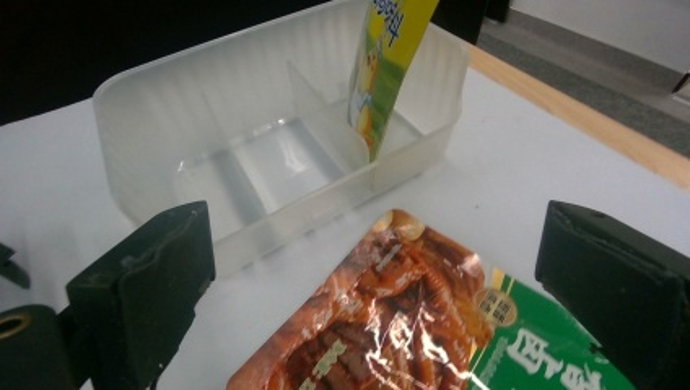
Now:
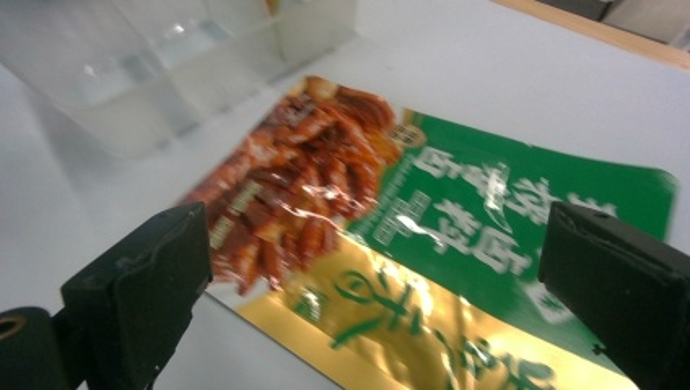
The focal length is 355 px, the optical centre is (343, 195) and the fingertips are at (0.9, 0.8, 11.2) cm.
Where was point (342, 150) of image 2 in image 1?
[429, 316]
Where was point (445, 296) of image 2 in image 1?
out of view
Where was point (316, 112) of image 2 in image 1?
[402, 259]
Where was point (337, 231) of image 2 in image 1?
out of view
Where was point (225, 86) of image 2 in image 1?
[314, 216]
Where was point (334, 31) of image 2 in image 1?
[424, 161]
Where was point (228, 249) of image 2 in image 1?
out of view
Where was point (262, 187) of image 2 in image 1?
[346, 347]
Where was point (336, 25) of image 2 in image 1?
[427, 156]
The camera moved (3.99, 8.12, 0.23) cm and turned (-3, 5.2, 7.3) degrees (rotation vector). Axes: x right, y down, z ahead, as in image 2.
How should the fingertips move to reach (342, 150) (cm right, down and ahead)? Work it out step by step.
Same point in image 1: (429, 316)
Lens distortion: small
Corrected for the turn = (429, 316) rotated by (3, -5.2, -7.3) degrees = (407, 284)
Parallax in y = 284 − 150 = 134 px
Pixels from centre = 284 − 195 = 89 px
Depth = (focal length × move down − pixels from centre × move ahead) ÷ parallax = (355 × 8.12 − 89 × 0.23) ÷ 134 = (2882.6 − 20.47) ÷ 134 = 2862.13 ÷ 134 = 21.4 cm
Right of the camera = (x − centre x) × depth ÷ focal length = (342 − 343) × 21.4 ÷ 355 = -0.1 cm
Down from the camera = (y − centre y) × depth ÷ focal length = (150 − 195) × 21.4 ÷ 355 = -2.7 cm
Offset = (right, down, depth) − fingertips = (-0.1, -2.7, 21.4) − (0.9, 0.8, 11.2) = (-1.0, -3.5, 10.2) cm
Would the fingertips close on that exact spot? no
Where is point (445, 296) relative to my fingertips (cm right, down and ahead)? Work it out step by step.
Same point in image 1: out of view, so can't triangulate
Depth by eye ≈ 15.9 cm
Right of the camera = (x − centre x) × depth ÷ focal length = (445 − 343) × 15.9 ÷ 355 = 4.6 cm
Down from the camera = (y − centre y) × depth ÷ focal length = (296 − 195) × 15.9 ÷ 355 = 4.5 cm
Offset = (right, down, depth) − fingertips = (4.6, 4.5, 15.9) − (0.9, 0.8, 11.2) = (3.7, 3.7, 4.7) cm
Would the fingertips close on that exact spot? no
